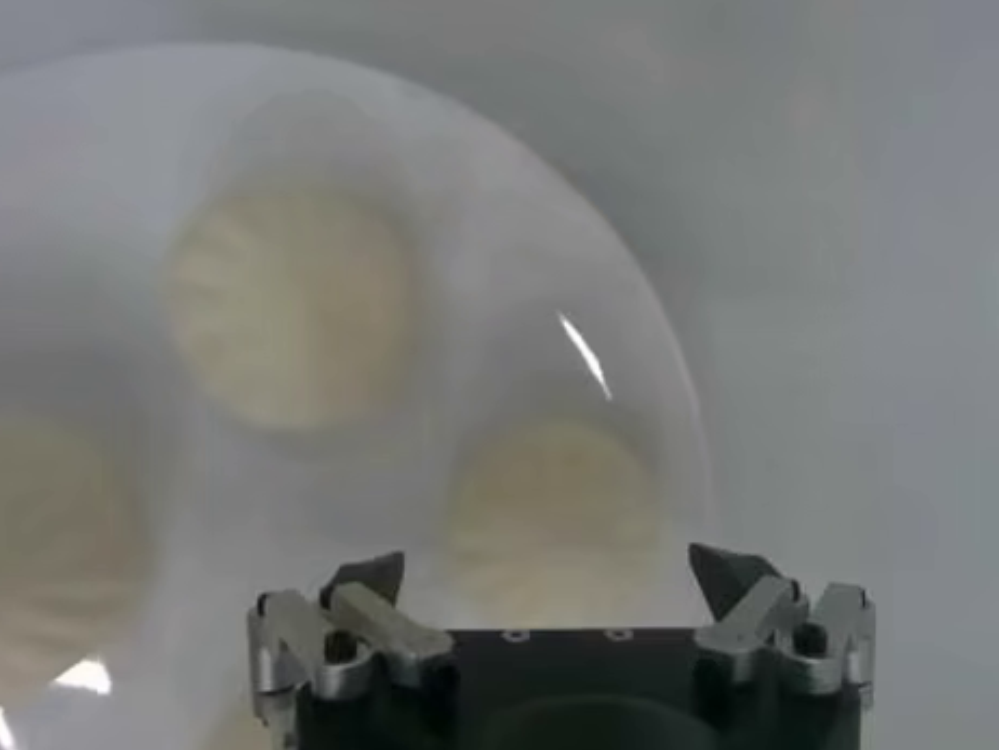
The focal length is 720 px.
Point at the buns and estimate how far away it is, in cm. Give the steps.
Position in the image: (295, 310)
Endpoints: (292, 180), (292, 431)
Apparent size = 431 - 180 = 251 px
Real size ~ 8.4 cm
Distance = focal length * real size / apparent size = 720 * 8.4 / 251 = 24.1 cm
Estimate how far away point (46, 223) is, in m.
0.21
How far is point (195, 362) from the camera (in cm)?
23.2
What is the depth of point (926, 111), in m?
0.34
